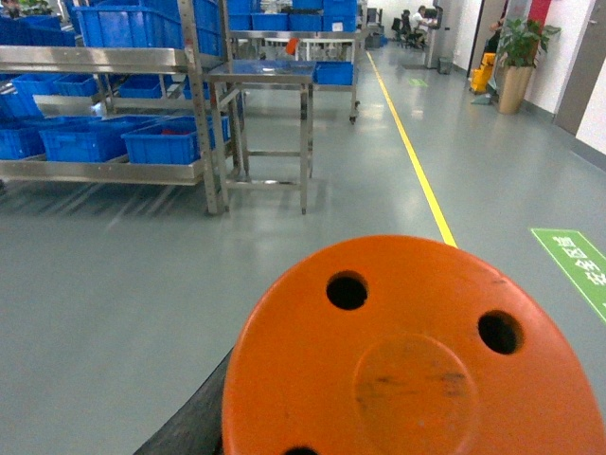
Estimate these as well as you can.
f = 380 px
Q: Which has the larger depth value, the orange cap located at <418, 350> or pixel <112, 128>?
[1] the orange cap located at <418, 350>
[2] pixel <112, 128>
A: [2] pixel <112, 128>
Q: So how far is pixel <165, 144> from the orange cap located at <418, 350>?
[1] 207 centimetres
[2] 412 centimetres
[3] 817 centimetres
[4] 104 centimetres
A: [1] 207 centimetres
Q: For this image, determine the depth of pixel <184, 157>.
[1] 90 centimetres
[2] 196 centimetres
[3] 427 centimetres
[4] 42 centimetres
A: [2] 196 centimetres
